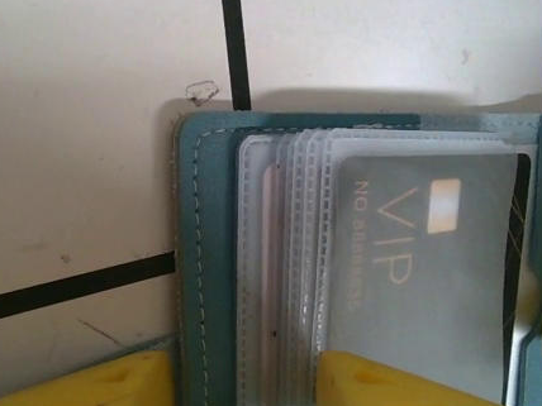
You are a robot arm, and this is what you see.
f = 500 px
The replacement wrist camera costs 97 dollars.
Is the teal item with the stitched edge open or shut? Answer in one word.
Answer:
Open
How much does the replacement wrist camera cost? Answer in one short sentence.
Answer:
The replacement wrist camera costs 97 dollars.
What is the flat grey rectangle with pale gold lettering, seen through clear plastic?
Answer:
It is a VIP card.
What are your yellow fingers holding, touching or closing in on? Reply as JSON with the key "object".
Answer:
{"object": "card holder"}
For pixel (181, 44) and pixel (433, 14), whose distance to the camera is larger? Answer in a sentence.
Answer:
Pixel (433, 14), it's more distant.
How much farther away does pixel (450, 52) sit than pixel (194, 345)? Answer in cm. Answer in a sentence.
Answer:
Depth difference is 3 centimeters.
